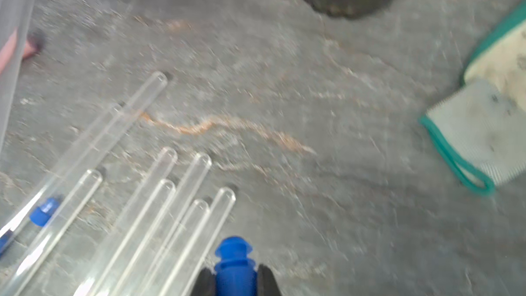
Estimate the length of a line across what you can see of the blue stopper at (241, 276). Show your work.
Physical span: about 1.2 cm
Opposite edges: (215, 277), (256, 276)
Span in pixels = sqrt((256 - 215)^2 + (277 - 276)^2) = 41 px
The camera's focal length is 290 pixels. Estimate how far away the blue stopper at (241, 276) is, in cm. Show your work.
Depth = focal length * physical span / span in pixels = 290 * 1.2 / 41 = 8.5 cm
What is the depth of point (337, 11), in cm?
28.0
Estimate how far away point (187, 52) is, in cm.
29.6
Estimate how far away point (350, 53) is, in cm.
27.3
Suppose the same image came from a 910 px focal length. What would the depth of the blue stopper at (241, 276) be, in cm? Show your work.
Depth = focal length * physical span / span in pixels = 910 * 1.2 / 41 = 26.6 cm
